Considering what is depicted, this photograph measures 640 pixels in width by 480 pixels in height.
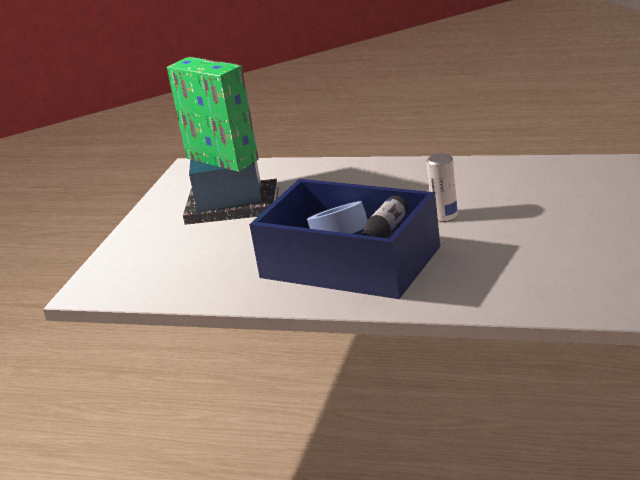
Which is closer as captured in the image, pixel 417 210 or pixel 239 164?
pixel 417 210

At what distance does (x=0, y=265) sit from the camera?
3.96 m

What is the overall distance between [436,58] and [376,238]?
3.49 meters

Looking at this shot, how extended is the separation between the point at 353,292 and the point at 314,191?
27.1 cm

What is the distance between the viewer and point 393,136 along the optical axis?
450.2 centimetres

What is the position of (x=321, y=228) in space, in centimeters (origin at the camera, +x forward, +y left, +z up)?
(205.5, -0.3, 2.2)

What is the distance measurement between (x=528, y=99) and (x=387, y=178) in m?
2.40

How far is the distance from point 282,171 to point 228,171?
24.9 centimetres

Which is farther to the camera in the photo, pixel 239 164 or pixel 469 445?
pixel 469 445

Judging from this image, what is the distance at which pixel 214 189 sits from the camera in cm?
232.5

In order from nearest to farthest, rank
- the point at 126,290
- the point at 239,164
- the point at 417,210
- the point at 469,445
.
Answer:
the point at 417,210 < the point at 126,290 < the point at 239,164 < the point at 469,445

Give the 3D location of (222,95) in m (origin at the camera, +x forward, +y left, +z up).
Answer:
(2.200, 0.199, 0.295)

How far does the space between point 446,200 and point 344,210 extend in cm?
24.8

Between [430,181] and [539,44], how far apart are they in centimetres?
329.1

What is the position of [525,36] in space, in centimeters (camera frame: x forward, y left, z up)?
(536.8, -102.5, 101.5)

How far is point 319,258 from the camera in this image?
2.01 metres

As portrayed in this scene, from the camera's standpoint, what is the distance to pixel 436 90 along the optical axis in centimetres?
489.3

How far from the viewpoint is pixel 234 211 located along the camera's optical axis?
233.6cm

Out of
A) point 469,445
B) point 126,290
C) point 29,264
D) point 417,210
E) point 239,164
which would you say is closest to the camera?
point 417,210

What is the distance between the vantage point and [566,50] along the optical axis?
511.4 centimetres

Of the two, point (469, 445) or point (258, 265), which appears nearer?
point (258, 265)

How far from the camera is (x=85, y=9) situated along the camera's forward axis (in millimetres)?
5045

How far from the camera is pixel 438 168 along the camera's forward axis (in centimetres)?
214.0
